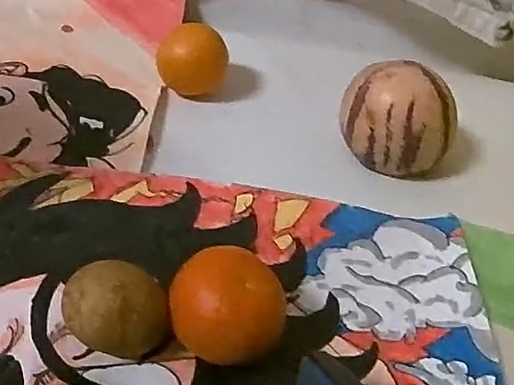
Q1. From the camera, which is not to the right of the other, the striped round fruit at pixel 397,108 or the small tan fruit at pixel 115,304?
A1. the small tan fruit

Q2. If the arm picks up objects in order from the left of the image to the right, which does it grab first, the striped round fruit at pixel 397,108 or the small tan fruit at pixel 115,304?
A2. the small tan fruit

